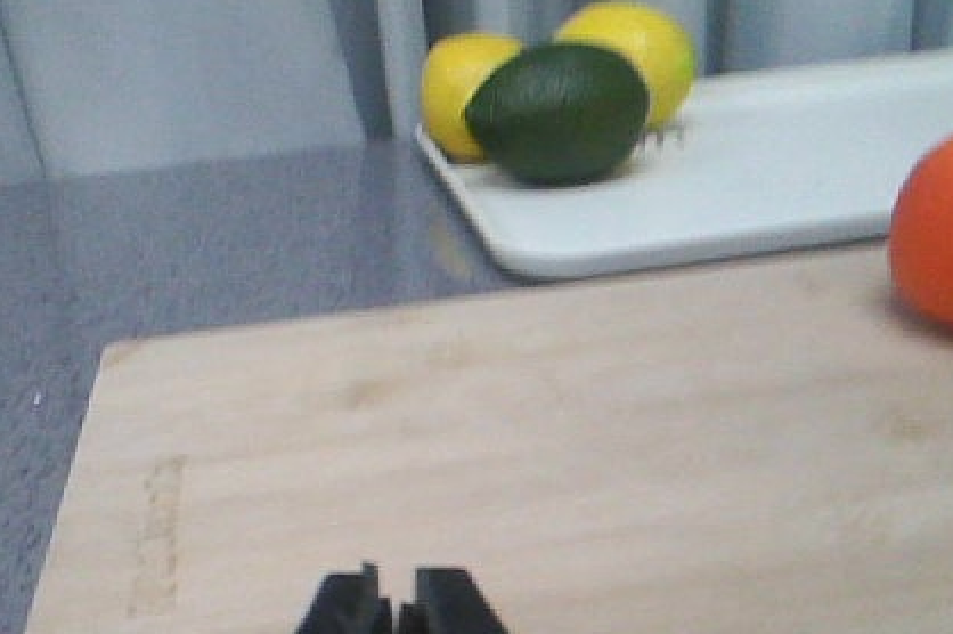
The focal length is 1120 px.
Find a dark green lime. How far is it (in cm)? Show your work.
Pixel: (557, 115)
Edge pixels: (507, 168), (620, 55)
Size in the image = sqrt((620 - 507)^2 + (168 - 55)^2) = 160 px
Real size: about 7.2 cm
Depth = focal length * real size / size in the image = 1120 * 7.2 / 160 = 50.4 cm
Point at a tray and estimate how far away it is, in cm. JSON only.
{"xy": [780, 158], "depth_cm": 55.3}
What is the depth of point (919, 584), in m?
0.221
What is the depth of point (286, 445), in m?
0.296
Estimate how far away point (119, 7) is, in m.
0.624
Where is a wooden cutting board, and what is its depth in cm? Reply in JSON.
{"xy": [799, 534], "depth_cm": 24.0}
